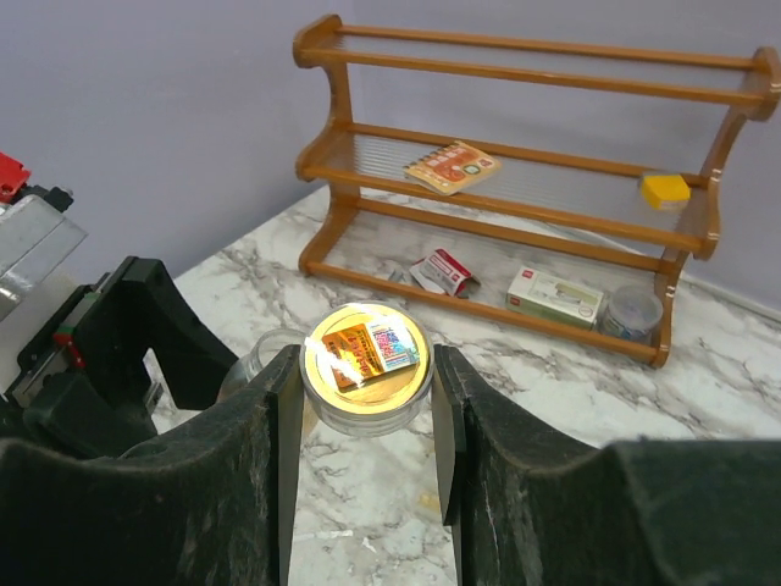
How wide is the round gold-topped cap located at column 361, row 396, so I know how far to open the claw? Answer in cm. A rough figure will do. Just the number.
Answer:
4
